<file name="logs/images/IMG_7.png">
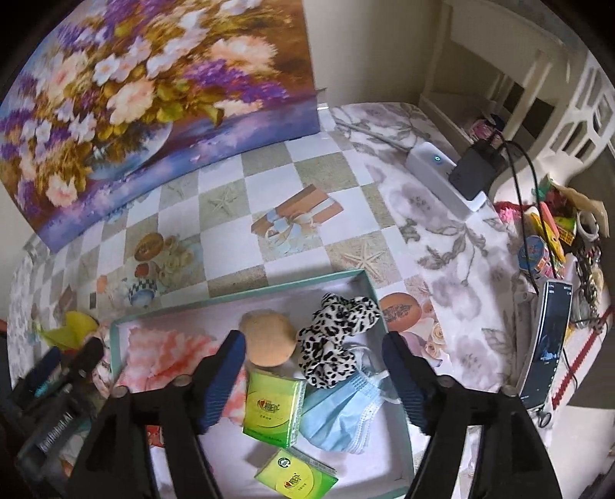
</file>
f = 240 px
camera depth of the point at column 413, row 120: 32.4 centimetres
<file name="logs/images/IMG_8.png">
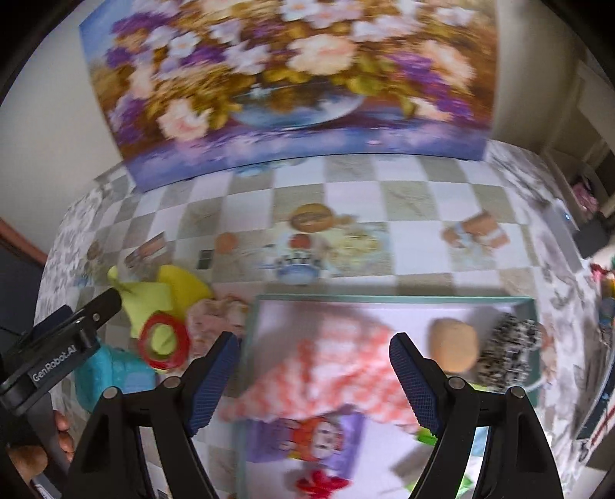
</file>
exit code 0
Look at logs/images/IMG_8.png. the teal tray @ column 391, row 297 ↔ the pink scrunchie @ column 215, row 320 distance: 16.2 centimetres
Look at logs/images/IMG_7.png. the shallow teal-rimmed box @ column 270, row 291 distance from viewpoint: 21.4 centimetres
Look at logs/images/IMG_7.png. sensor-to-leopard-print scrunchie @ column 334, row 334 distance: 17.0 centimetres
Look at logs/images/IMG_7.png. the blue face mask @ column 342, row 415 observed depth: 17.1 centimetres
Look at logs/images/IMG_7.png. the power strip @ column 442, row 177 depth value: 24.5 centimetres
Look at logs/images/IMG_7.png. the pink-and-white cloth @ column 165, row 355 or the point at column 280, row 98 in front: the pink-and-white cloth @ column 165, row 355
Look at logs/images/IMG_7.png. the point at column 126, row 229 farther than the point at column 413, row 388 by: 19.9 centimetres
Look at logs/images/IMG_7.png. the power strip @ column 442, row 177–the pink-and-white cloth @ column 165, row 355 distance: 35.7 centimetres
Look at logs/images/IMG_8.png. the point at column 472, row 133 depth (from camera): 23.7 centimetres
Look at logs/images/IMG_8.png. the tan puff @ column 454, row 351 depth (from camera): 17.7 centimetres
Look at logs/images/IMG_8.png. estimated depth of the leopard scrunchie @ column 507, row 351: 14.1 centimetres
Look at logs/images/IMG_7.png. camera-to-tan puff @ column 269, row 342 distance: 20.2 centimetres
